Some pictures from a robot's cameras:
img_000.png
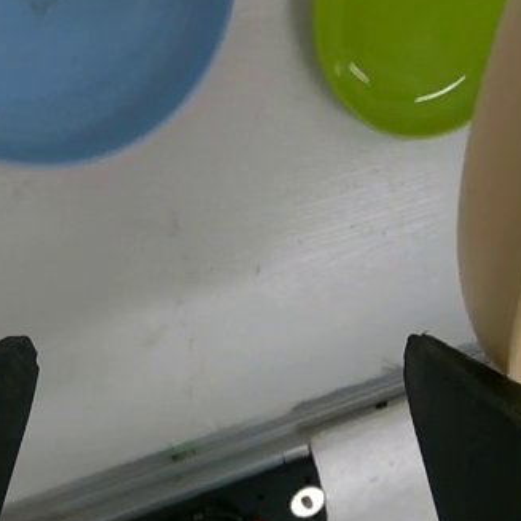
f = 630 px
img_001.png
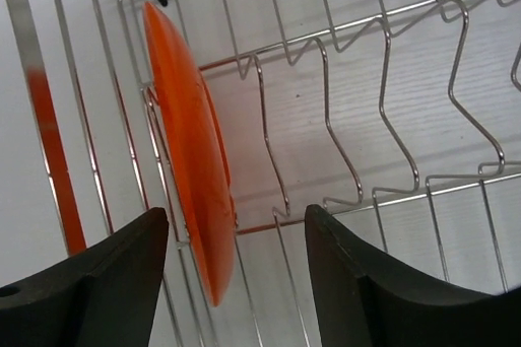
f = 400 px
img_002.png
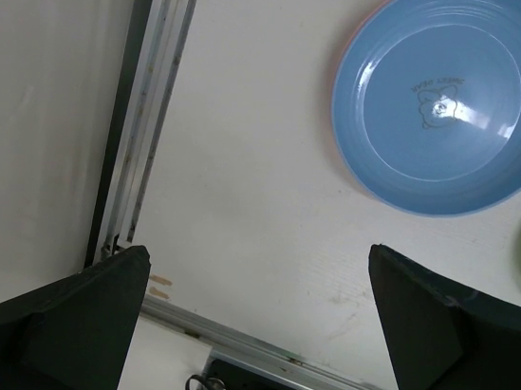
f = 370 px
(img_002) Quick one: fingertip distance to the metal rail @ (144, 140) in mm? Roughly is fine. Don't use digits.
Three hundred fifteen millimetres
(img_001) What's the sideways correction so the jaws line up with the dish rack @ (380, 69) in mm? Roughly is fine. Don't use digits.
Right by ninety millimetres
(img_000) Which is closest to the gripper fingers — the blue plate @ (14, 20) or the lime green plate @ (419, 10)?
The blue plate
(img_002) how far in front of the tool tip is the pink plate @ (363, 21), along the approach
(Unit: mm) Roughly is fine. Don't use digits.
Two hundred sixty-three millimetres
